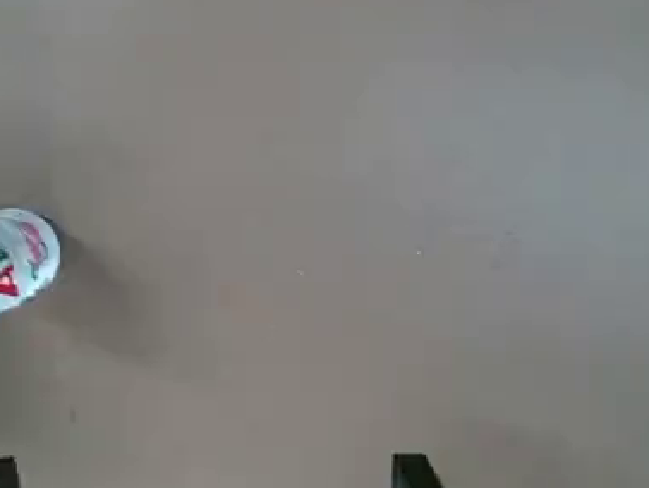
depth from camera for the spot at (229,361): 505 mm
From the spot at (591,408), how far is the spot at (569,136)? 208 mm
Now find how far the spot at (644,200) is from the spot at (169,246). 351 mm
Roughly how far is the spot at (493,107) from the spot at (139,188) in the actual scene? 264 mm
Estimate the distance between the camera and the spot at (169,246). 487 mm
